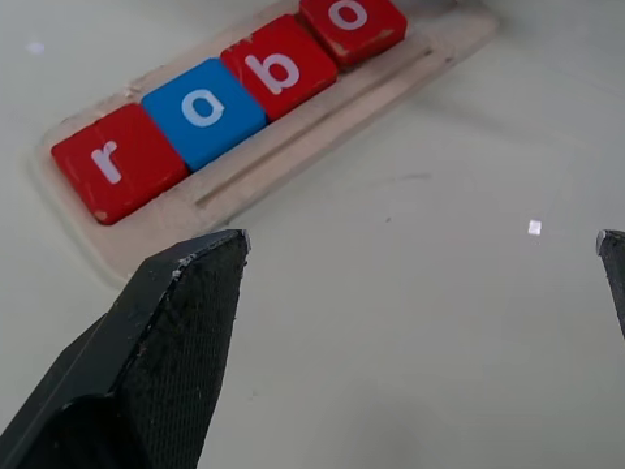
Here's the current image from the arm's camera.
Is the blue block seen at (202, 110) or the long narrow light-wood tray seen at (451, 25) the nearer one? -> the blue block
